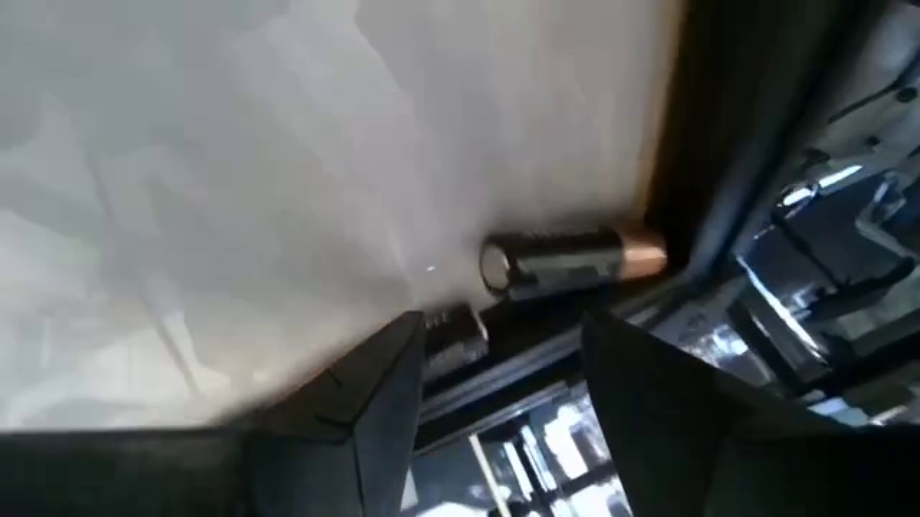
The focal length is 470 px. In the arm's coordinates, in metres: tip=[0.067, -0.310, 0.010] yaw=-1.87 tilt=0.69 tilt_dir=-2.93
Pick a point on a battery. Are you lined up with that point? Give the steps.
Battery: at (535, 264)
Where the gripper would land if it went straight down: (469, 271)
Gap right in the picture ~ 0.010 m
Gap up in the picture ~ 0.015 m
Picture right, in the arm's axes = (cos(yaw), sin(yaw)) = (cos(-1.87), sin(-1.87)) = (-0.295, -0.956)
Picture up, in the arm's axes = (-sin(yaw), cos(yaw)) = (0.956, -0.295)
Move = gap right * picture right + gap up * picture up = 0.010 * (-0.295, -0.956) + 0.015 * (0.956, -0.295) = (0.011, -0.014) m
Target = tip + move = (0.067, -0.310) + (0.011, -0.014) = (0.078, -0.324) m
Length of the move = sqrt(0.011**2 + (-0.014)**2) = 0.018 m
Lined up (within 0.02 m)? 0.018 < 0.02, so yes
